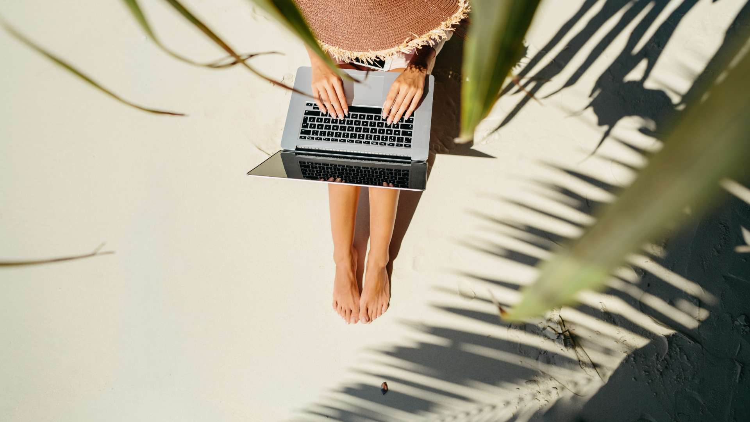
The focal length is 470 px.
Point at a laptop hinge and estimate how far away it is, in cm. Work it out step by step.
Pixel: (354, 152)
Edges: (295, 148), (411, 158)
Span in the image = sqrt((411 - 295)**2 + (158 - 148)**2) = 116 px
Real span ~ 25.5 cm
Depth = focal length * real span / span in the image = 470 * 25.5 / 116 = 103.3 cm
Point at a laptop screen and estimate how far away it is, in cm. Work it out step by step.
Pixel: (343, 170)
Edges: (249, 171), (426, 176)
Span in the image = sqrt((426 - 249)**2 + (176 - 171)**2) = 177 px
Real span ~ 38.7 cm
Depth = focal length * real span / span in the image = 470 * 38.7 / 177 = 102.8 cm
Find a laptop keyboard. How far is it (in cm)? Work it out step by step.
Pixel: (356, 127)
Edges: (302, 123), (412, 132)
Span in the image = sqrt((412 - 302)**2 + (132 - 123)**2) = 110 px
Real span ~ 24.5 cm
Depth = focal length * real span / span in the image = 470 * 24.5 / 110 = 104.7 cm
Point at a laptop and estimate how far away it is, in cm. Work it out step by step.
Pixel: (354, 137)
Edges: (247, 172), (429, 134)
Span in the image = sqrt((429 - 247)**2 + (172 - 134)**2) = 186 px
Real span ~ 41.1 cm
Depth = focal length * real span / span in the image = 470 * 41.1 / 186 = 103.9 cm
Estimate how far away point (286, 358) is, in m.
1.173
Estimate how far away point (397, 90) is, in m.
1.027
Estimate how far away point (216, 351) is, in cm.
118.4
